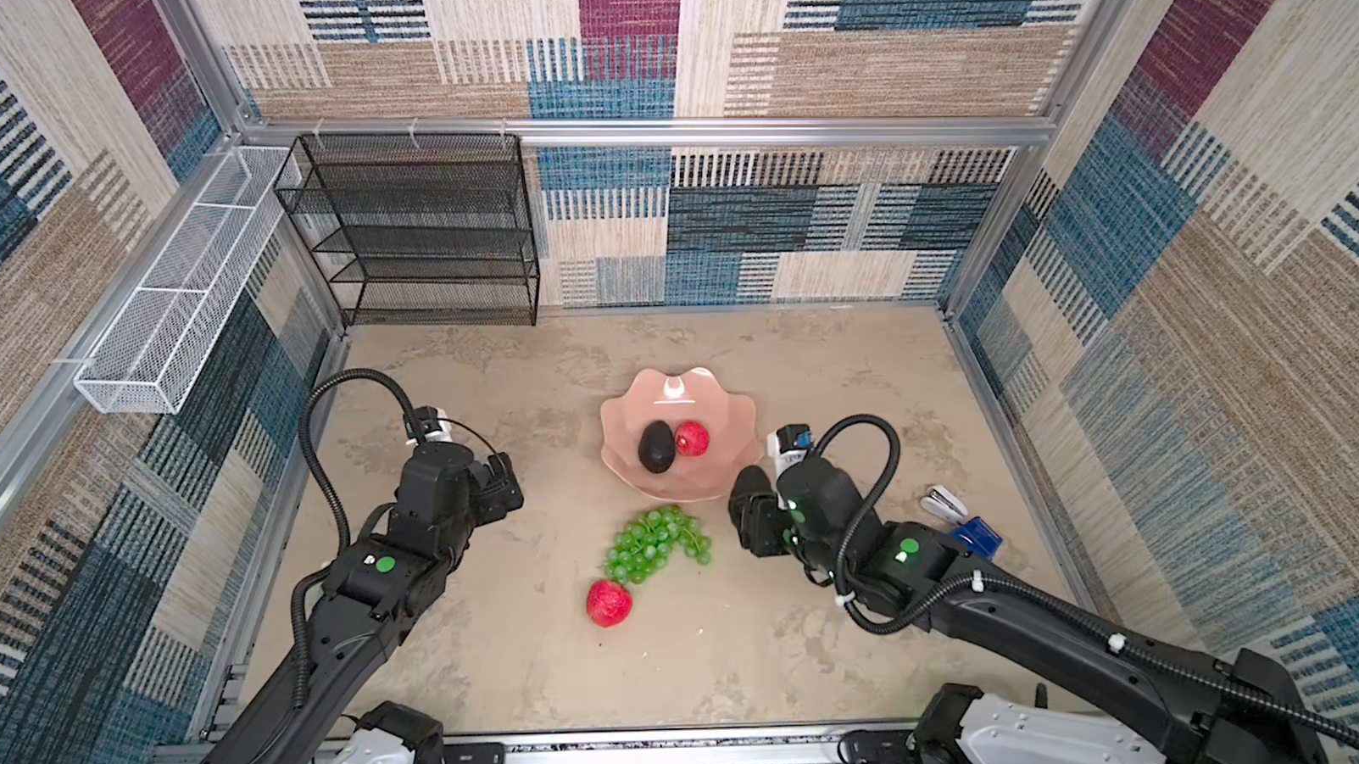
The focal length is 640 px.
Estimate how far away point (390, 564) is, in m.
0.549
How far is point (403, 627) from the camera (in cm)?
54.5
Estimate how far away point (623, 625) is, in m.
0.856
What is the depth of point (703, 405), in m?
1.049
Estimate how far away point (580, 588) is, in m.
0.890
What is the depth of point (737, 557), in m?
0.913
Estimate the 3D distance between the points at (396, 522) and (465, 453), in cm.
8.8
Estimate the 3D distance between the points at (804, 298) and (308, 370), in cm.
94.9
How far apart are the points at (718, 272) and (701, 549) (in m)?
0.540
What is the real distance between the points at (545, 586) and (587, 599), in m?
0.072
